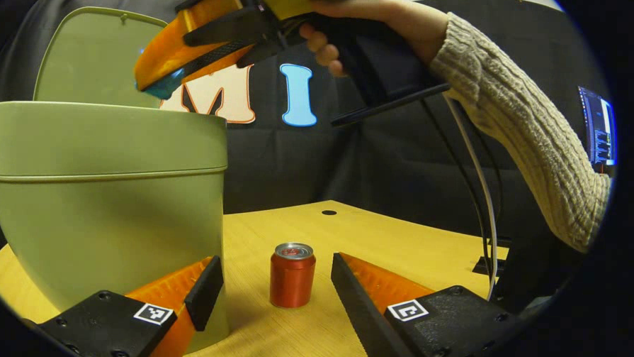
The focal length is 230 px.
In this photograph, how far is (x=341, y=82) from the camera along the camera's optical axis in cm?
94.5

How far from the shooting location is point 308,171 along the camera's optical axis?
2.991 feet

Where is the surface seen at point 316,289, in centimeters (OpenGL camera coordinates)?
(0.7, -20.8, -33.3)

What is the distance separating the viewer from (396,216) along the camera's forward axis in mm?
970

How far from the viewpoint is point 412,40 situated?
0.127m

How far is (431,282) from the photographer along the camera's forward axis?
336 millimetres

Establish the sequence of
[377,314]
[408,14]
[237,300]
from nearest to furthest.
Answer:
[377,314]
[408,14]
[237,300]

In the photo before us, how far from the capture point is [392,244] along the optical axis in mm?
532

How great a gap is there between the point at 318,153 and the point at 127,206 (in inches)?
33.41

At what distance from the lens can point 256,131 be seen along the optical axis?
0.732 metres

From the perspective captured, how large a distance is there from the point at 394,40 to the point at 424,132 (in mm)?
791

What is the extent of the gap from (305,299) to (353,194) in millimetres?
866

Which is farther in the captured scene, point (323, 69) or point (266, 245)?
point (323, 69)

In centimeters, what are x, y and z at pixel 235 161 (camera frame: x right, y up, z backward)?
(-26.3, 6.1, -69.9)

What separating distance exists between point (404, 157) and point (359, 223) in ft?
1.293

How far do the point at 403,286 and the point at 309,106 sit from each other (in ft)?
2.818

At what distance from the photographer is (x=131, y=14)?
5.19 inches

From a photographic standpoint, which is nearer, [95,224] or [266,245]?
[95,224]

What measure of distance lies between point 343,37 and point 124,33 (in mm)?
268

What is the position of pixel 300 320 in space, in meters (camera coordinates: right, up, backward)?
(-0.010, -0.217, -0.250)

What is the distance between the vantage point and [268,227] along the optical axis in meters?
0.623

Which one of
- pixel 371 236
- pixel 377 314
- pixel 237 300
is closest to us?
pixel 377 314

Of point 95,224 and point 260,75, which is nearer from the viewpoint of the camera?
point 95,224
